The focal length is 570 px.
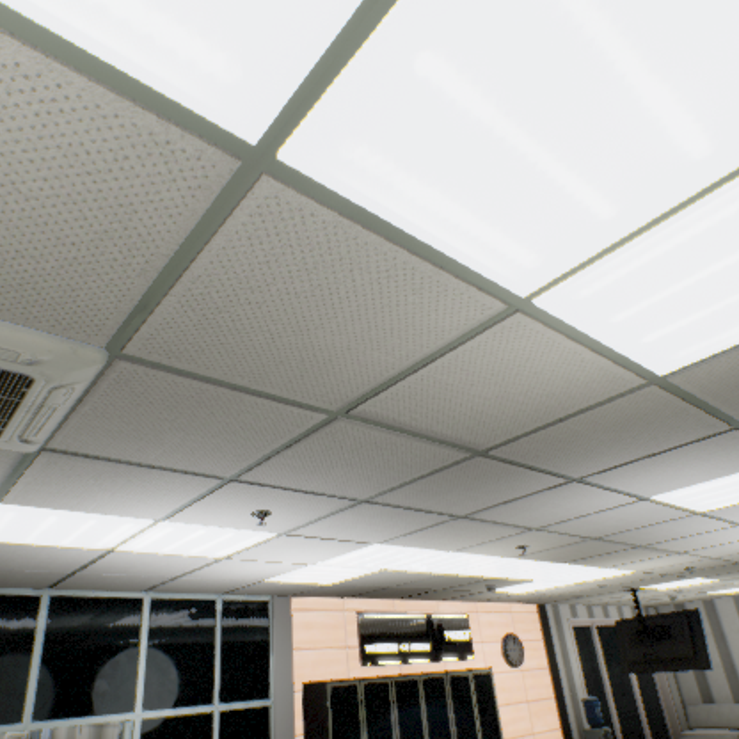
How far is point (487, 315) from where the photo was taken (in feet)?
6.46

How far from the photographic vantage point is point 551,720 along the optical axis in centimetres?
991

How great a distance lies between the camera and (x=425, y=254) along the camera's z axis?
1691 mm

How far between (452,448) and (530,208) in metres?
1.74

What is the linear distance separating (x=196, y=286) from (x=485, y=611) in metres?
9.85

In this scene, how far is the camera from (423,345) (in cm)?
211

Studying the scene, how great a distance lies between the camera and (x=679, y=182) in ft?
4.98

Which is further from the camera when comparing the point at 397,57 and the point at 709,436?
the point at 709,436

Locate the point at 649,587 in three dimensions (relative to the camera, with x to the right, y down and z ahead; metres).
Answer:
(4.94, 3.88, 9.91)

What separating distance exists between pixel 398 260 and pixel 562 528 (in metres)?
4.16

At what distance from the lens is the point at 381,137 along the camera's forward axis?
1314mm

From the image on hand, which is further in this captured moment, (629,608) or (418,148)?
(629,608)

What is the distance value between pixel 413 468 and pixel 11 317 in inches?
86.2

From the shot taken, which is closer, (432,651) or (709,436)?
(709,436)

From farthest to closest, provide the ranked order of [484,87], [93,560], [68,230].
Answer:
[93,560] > [68,230] > [484,87]

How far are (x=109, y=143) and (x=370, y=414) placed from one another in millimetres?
1611

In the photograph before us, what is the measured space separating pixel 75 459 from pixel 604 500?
3632mm

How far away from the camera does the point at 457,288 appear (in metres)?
1.82

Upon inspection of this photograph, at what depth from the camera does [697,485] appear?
4148mm

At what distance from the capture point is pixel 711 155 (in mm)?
1452

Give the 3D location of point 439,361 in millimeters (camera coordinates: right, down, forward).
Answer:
(270, -22, 2218)

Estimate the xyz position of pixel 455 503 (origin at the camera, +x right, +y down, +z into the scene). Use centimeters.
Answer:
(62, 98, 404)

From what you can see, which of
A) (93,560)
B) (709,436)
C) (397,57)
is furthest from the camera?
(93,560)
